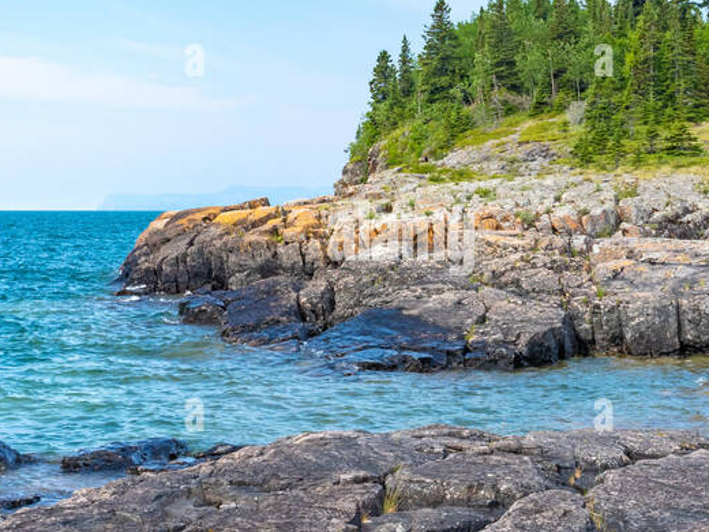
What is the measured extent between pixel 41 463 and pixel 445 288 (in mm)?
21453

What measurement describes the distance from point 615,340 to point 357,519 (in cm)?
2476

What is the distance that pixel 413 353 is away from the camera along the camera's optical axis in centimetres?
3384

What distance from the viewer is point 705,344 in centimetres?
3380

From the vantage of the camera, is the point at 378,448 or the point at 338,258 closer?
the point at 378,448

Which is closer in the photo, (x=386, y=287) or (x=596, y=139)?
(x=386, y=287)

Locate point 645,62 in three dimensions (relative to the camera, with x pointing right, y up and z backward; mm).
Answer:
(25453, 17714, -76683)

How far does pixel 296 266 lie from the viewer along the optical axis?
5054 cm

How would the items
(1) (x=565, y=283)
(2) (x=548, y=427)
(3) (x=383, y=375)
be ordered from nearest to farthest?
(2) (x=548, y=427)
(3) (x=383, y=375)
(1) (x=565, y=283)

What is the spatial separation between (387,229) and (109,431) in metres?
24.8

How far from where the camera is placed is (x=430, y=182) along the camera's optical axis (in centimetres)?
6630

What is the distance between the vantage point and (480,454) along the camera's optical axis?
15.0 metres

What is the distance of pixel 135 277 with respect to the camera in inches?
2490

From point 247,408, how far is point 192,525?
599 inches

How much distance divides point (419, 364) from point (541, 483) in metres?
19.4

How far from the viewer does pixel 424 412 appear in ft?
86.2

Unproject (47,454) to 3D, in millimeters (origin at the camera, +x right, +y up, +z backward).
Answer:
(-7637, -4734, -22372)

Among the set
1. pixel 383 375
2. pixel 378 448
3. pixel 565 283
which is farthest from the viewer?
pixel 565 283

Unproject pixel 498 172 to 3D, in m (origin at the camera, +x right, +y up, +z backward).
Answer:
(11.89, 7.61, -72.41)

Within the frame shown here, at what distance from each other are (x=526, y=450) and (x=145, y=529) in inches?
260

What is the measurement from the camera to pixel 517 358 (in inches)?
1297

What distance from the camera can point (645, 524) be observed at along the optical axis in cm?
1142

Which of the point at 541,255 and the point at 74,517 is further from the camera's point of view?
the point at 541,255
